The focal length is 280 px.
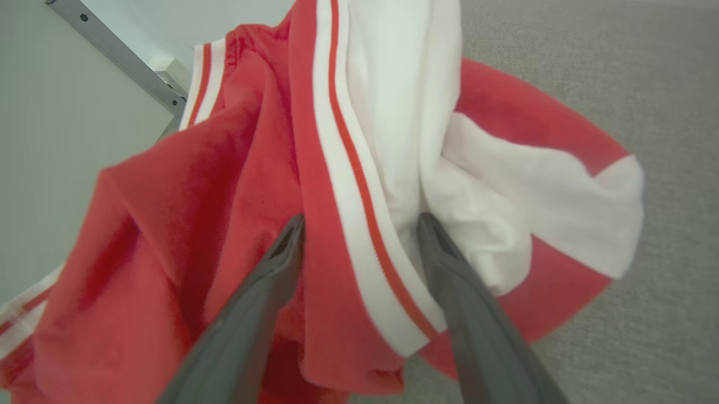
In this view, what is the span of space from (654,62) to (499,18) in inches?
4.36

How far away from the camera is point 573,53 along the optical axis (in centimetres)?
18.0

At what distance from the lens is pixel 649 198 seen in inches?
4.93

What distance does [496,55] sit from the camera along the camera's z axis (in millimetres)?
193

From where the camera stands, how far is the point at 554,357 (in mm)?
108

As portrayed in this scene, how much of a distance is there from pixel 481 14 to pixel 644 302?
0.23 meters

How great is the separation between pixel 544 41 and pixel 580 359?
0.686ft

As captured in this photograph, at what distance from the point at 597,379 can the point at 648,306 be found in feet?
0.13

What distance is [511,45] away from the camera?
0.642 ft

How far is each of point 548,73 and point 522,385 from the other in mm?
200

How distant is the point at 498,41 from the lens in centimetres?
20.0

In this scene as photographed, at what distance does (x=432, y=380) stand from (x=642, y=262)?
10.6 centimetres

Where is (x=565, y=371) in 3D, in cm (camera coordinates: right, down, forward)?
(8.3, 6.3, 10.5)

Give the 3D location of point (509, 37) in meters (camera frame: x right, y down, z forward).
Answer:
(0.114, -0.134, 0.200)

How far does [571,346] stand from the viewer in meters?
0.11

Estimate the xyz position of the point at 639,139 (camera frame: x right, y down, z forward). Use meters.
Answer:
(0.152, -0.041, 0.140)

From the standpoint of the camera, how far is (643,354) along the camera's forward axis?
10.1 centimetres

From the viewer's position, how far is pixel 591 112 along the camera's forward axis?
0.15m
